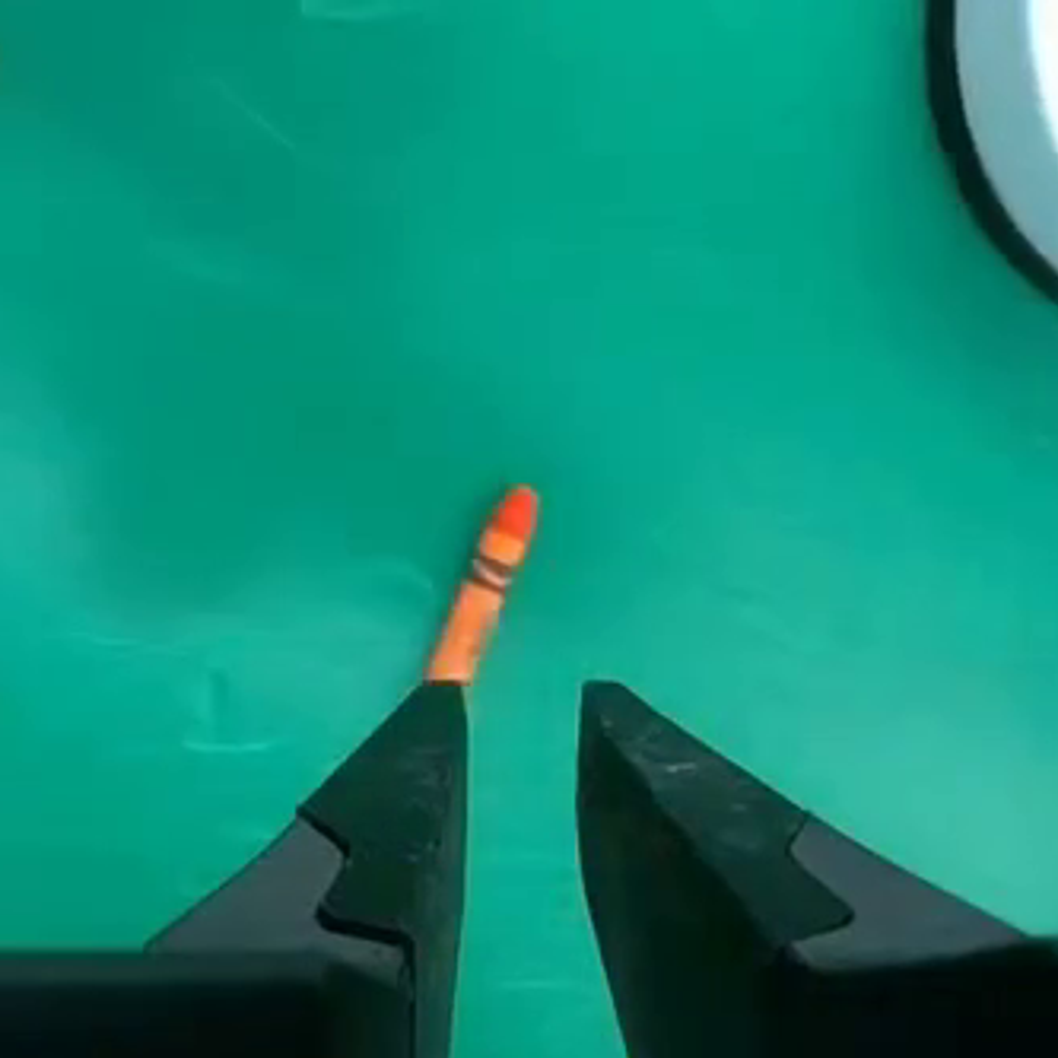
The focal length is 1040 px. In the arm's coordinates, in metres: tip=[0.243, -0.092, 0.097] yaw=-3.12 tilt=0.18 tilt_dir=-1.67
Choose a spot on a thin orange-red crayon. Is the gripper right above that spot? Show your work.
Thin orange-red crayon: at (506, 535)
Spot straight below the gripper: (484, 568)
Gap right in the image ~ 0.005 m
Gap up in the image ~ 0.007 m
Image right, in the arm's axes = (cos(yaw), sin(yaw)) = (cos(-3.12), sin(-3.12)) = (-1.000, -0.022)
Image up, in the arm's axes = (-sin(yaw), cos(yaw)) = (0.022, -1.000)
Move = gap right * image right + gap up * image up = 0.005 * (-1.000, -0.022) + 0.007 * (0.022, -1.000) = (-0.005, -0.007) m
Target = tip + move = (0.243, -0.092) + (-0.005, -0.007) = (0.238, -0.099) m
Length of the move = sqrt((-0.005)**2 + (-0.007)**2) = 0.009 m
Lined up (within 0.02 m)? 0.009 < 0.02, so yes
